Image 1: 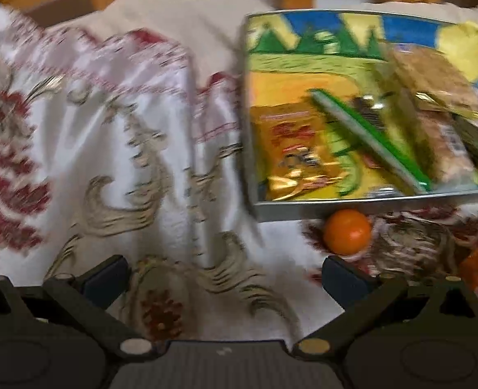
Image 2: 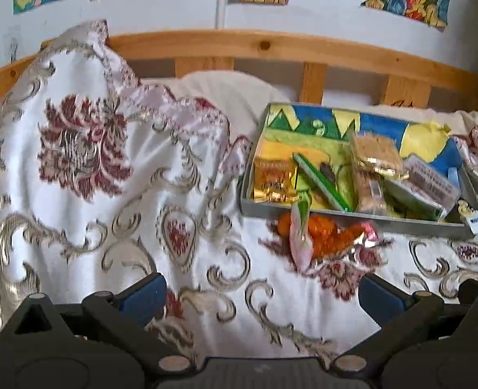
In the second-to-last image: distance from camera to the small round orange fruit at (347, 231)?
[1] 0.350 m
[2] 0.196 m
[2]
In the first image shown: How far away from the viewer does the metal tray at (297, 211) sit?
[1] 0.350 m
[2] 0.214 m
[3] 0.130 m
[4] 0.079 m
[2]
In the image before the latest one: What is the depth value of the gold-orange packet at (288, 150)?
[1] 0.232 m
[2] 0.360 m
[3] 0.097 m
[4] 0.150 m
[1]
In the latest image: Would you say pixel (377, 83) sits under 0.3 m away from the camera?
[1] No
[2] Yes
[1]
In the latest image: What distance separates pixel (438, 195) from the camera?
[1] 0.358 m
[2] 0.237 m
[1]
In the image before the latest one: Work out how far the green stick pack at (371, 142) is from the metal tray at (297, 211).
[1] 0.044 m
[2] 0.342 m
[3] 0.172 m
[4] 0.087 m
[4]
